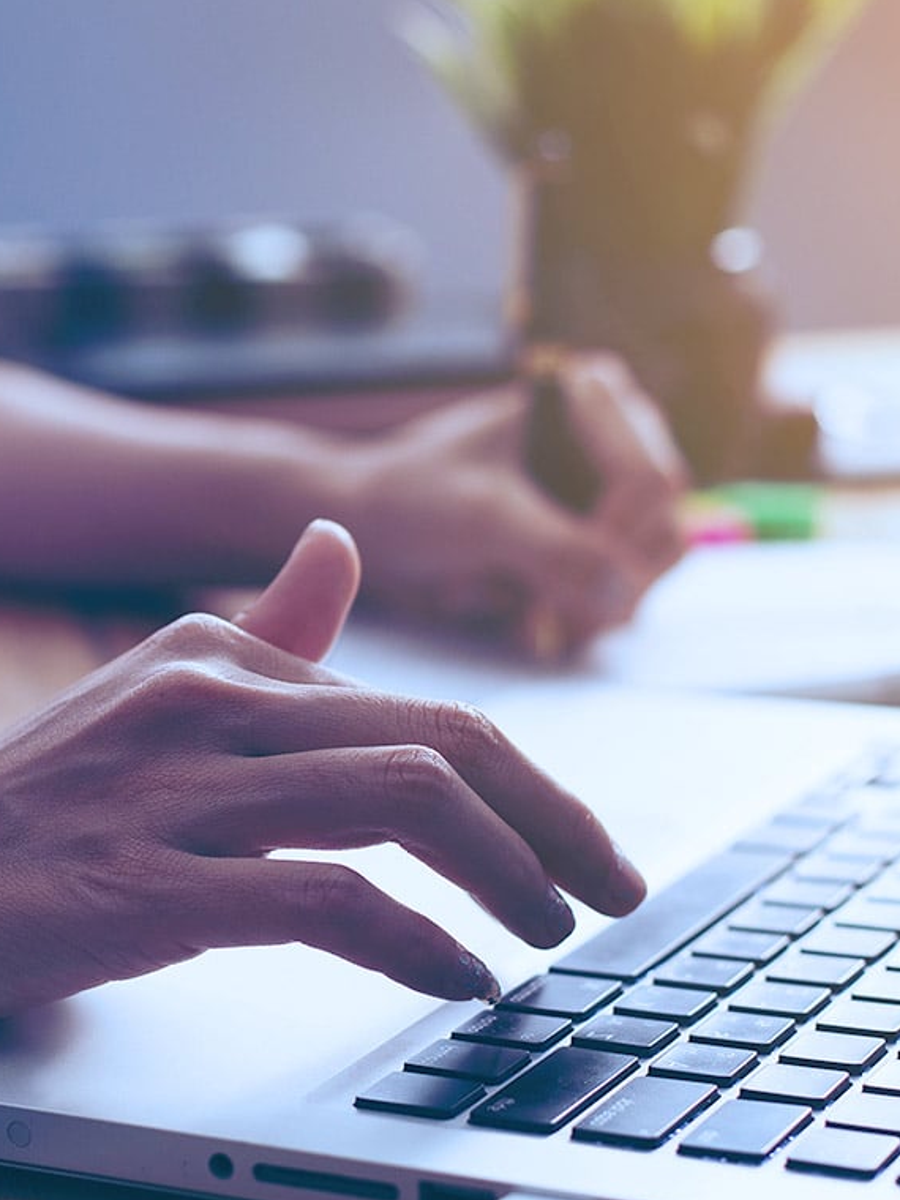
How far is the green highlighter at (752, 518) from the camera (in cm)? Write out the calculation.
Edges: (684, 516), (820, 509)
Real size ≈ 7.6 cm
Size in pixels = √((820 - 684)² + (516 - 509)²) = 136 px
Focal length ≈ 1810 px
Distance = focal length × real size / size in pixels = 1810 × 7.6 / 136 = 101.1 cm
